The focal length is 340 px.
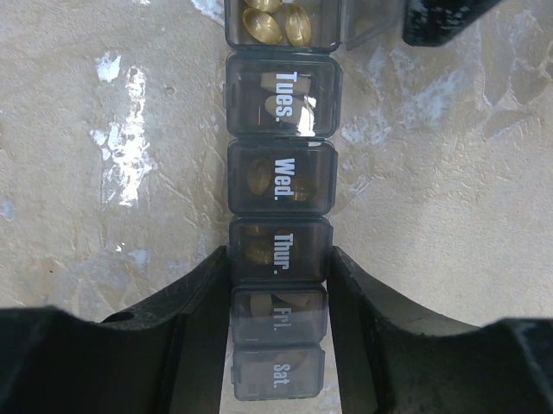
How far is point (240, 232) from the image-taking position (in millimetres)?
125

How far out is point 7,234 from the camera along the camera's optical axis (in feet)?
0.450

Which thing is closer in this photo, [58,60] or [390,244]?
[58,60]

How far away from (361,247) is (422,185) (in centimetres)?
3.9

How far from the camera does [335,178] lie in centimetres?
12.8

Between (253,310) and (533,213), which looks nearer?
(253,310)

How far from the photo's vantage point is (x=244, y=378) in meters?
0.144

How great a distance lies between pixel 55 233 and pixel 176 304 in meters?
0.090

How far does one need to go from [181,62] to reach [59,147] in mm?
58

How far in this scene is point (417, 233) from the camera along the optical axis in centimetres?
16.2

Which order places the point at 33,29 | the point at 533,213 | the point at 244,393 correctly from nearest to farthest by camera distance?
1. the point at 33,29
2. the point at 244,393
3. the point at 533,213

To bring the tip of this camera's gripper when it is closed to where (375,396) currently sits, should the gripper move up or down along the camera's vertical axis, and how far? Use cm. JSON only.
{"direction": "down", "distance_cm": 2.2}

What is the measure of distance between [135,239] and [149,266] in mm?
14

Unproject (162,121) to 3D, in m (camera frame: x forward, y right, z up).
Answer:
(0.133, -0.047, 0.036)

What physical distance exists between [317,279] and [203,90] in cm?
8.6

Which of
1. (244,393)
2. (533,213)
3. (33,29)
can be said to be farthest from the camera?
(533,213)

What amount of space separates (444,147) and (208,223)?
110 mm

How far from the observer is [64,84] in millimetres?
125

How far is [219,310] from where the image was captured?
0.109 m

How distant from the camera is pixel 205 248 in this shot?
150 mm

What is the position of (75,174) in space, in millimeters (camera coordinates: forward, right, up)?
(134, -83, 15)

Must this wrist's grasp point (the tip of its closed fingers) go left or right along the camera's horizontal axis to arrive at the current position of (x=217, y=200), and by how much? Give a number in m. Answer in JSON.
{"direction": "left", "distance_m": 0.027}

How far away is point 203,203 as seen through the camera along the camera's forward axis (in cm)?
14.4

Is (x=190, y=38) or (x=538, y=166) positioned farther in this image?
(x=538, y=166)

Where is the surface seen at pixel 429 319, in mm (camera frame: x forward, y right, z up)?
(73, 31, -23)

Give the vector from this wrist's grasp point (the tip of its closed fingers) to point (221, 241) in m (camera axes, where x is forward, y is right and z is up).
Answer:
(0.000, -0.026, 0.005)

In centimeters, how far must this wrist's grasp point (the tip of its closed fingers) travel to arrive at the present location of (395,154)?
6.7
